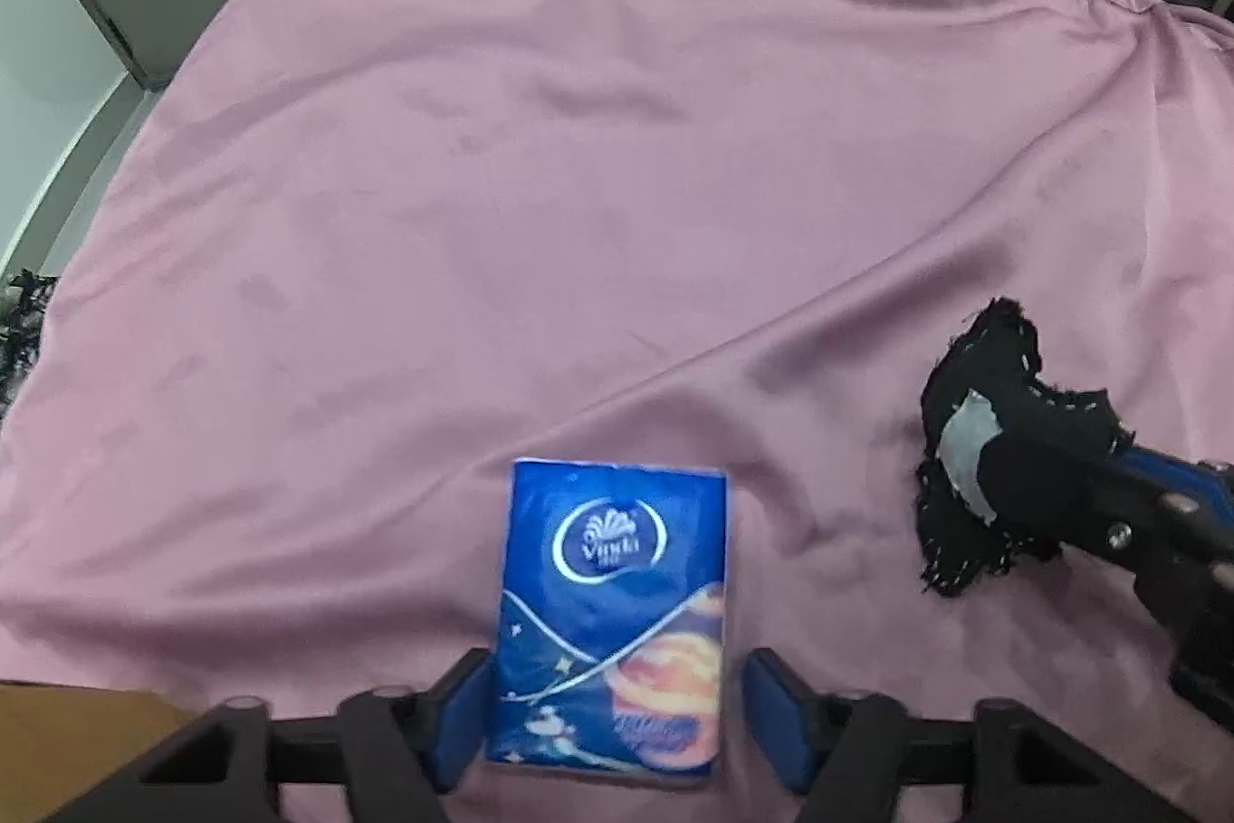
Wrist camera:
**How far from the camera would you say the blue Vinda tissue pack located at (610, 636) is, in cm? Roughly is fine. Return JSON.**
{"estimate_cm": 15}

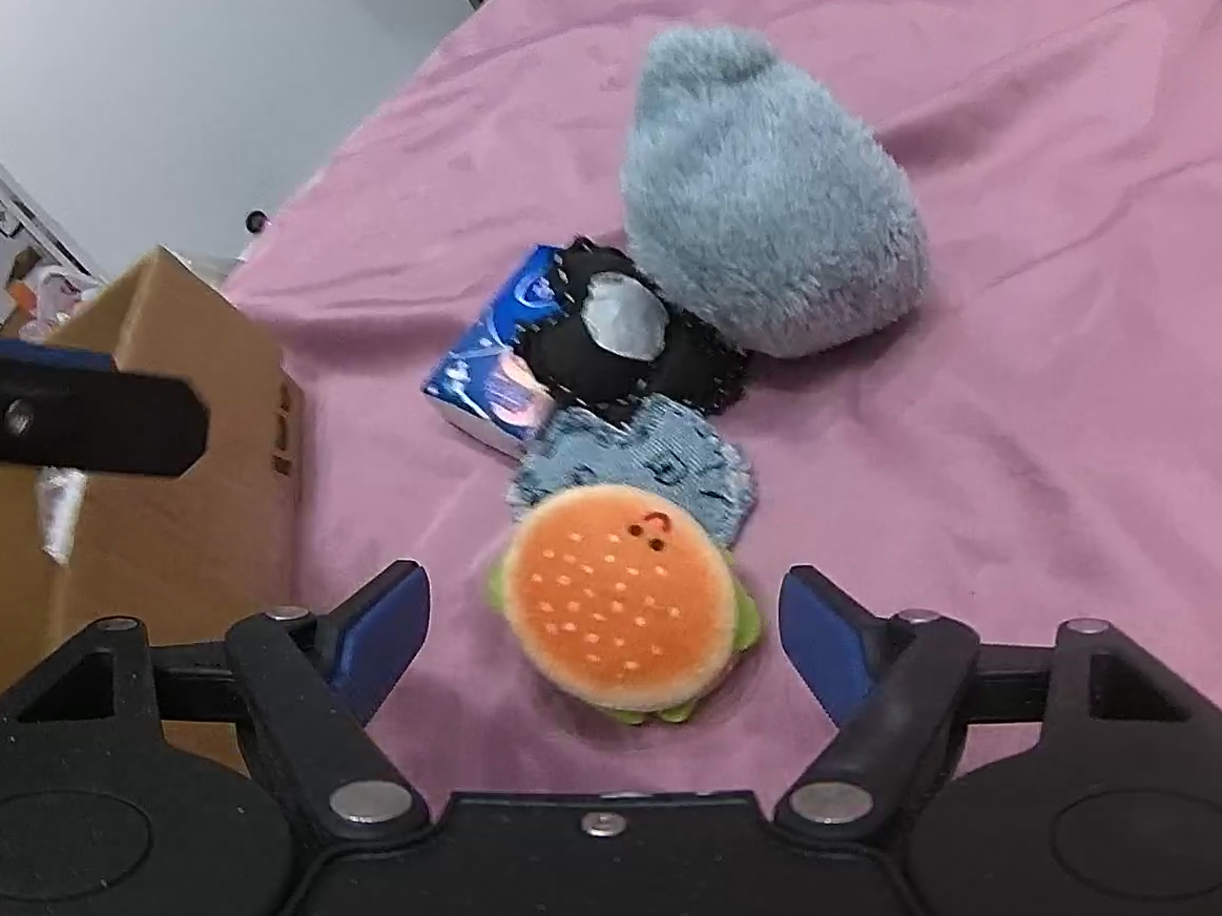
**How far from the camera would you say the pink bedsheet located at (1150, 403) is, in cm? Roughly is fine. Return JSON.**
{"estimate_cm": 16}

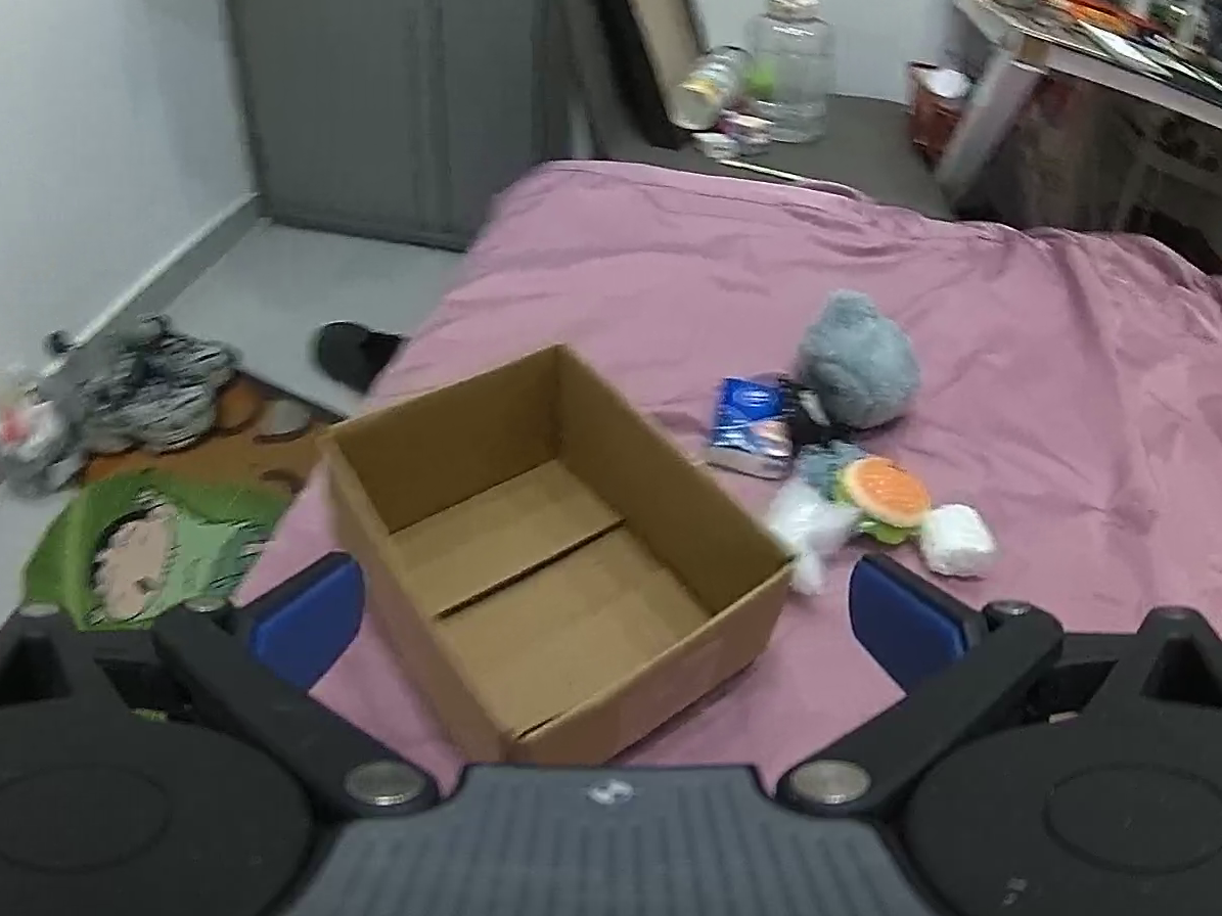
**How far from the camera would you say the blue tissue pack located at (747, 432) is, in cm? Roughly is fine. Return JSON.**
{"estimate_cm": 51}

